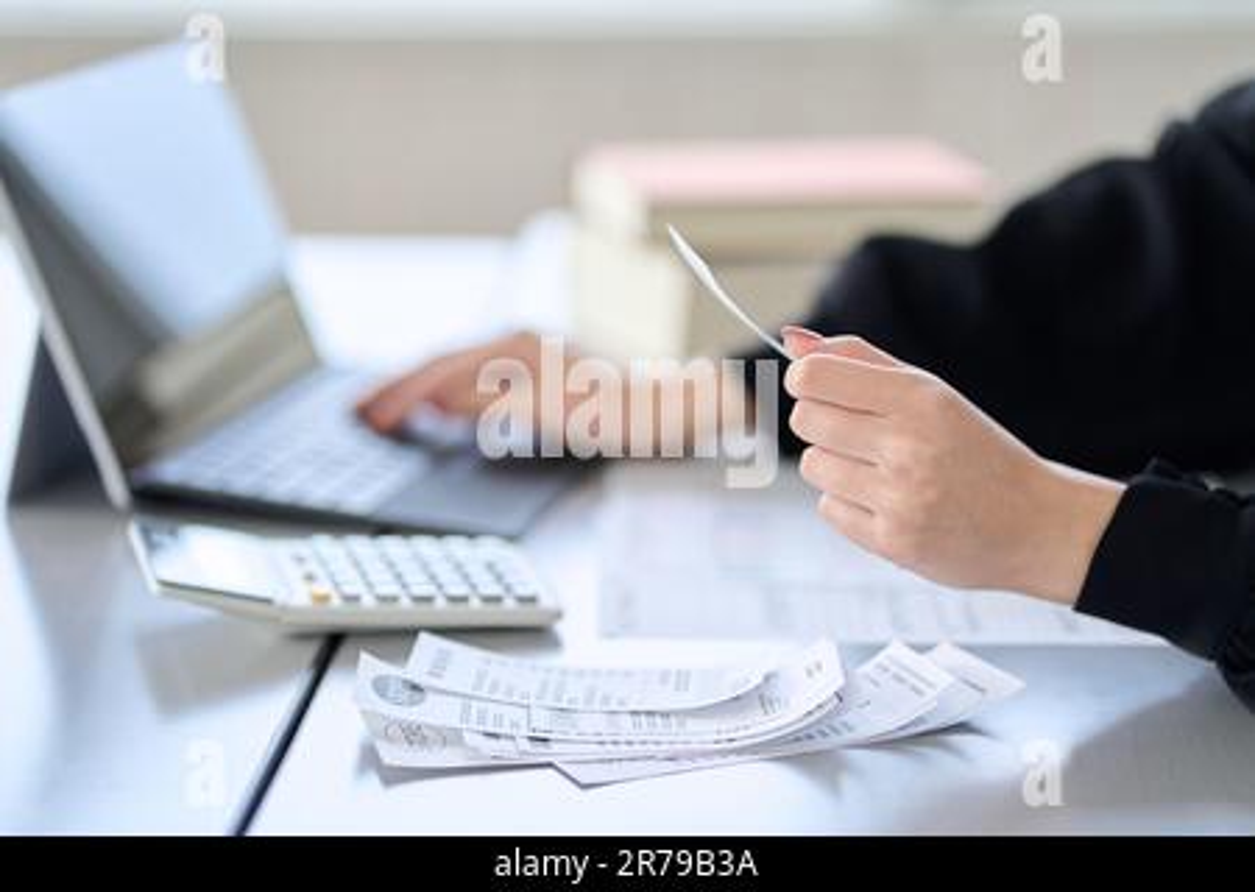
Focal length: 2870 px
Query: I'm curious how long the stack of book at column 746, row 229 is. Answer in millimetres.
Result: 236mm
